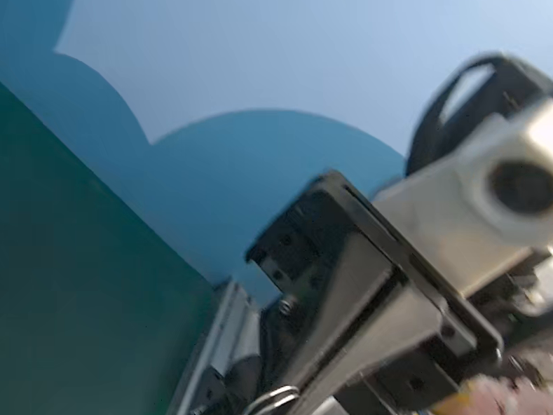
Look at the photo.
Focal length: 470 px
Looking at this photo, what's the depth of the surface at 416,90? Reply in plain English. I'd say 706mm.
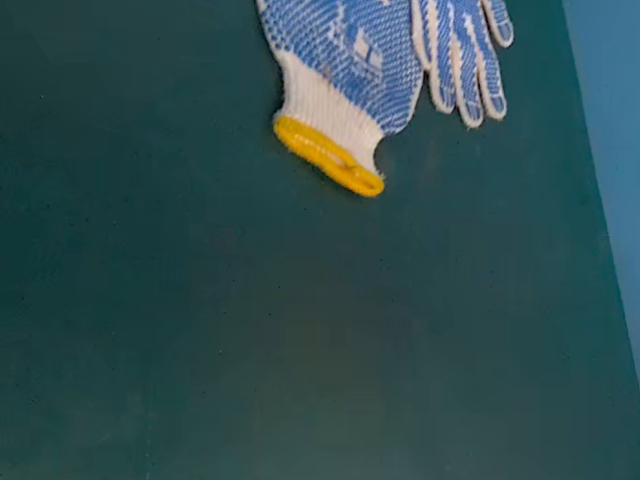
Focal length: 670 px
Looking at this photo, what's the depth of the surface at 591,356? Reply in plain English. I'd say 587mm.
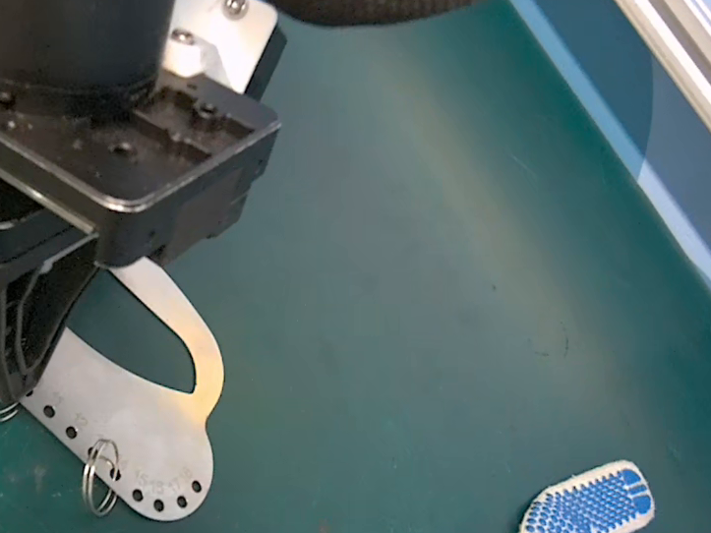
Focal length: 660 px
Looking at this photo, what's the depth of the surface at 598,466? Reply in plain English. I'd say 399mm.
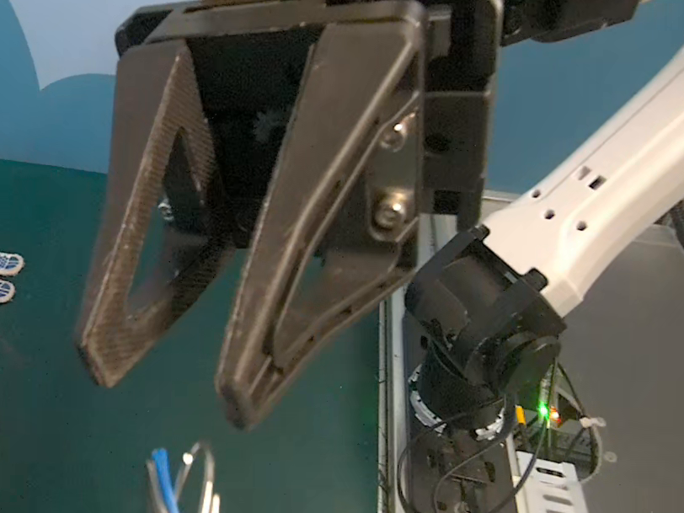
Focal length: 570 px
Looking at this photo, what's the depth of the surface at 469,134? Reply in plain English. I'd say 147mm.
